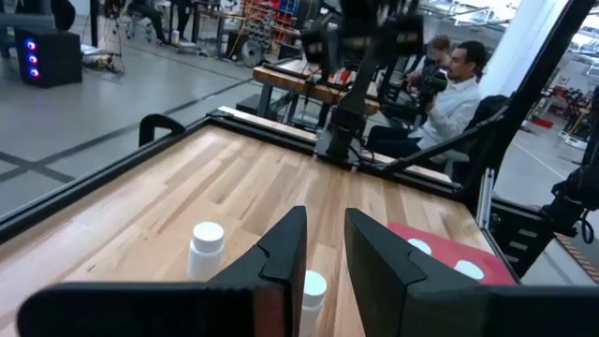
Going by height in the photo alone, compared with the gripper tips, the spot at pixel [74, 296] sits lower.
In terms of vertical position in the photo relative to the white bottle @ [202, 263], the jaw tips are further up.
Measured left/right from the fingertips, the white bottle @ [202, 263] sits 0.129 metres to the left.
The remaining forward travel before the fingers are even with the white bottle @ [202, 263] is 0.204 metres.
